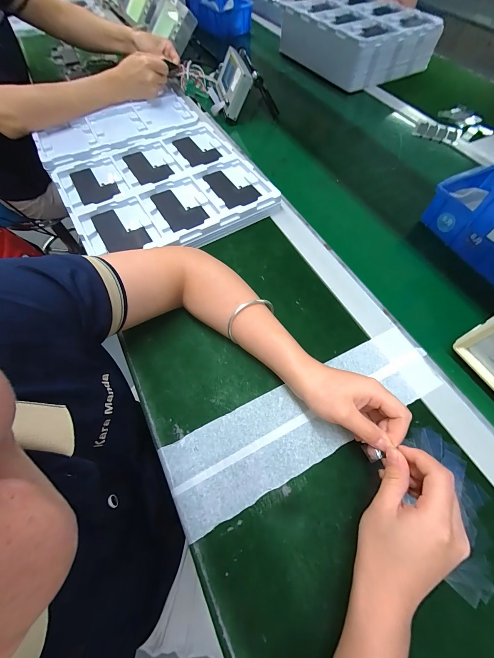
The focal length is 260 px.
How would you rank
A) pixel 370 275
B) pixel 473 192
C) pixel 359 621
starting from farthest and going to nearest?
pixel 370 275 > pixel 473 192 > pixel 359 621

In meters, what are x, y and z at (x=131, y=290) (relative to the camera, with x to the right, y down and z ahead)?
(-0.127, -0.043, 0.285)

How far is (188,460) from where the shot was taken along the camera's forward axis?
28.0cm

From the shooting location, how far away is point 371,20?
651 mm

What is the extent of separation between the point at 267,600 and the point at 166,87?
0.91 metres

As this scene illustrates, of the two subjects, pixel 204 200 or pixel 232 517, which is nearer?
pixel 232 517

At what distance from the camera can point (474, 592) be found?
231 mm

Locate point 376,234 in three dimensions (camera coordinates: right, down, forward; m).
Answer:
(0.256, -0.186, 0.508)

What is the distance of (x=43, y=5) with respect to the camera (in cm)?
61.6

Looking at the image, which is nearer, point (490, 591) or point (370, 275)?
point (490, 591)

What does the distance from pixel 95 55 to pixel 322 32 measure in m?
0.61

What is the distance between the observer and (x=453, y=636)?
0.711ft

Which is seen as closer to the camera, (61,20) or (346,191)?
(346,191)

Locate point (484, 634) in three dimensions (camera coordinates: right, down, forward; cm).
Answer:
(20.2, 26.0, 22.0)

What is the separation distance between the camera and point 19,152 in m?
0.68

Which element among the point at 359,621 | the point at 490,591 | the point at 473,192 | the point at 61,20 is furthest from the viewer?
the point at 61,20

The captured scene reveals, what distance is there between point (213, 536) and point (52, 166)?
64.0 cm

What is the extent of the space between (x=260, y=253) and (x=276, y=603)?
0.41 metres

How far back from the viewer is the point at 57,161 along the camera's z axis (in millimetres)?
475

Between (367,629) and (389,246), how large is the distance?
1.718 feet

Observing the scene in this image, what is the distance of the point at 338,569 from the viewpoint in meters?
0.24

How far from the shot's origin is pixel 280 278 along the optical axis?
397 mm

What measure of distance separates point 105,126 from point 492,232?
2.351 feet
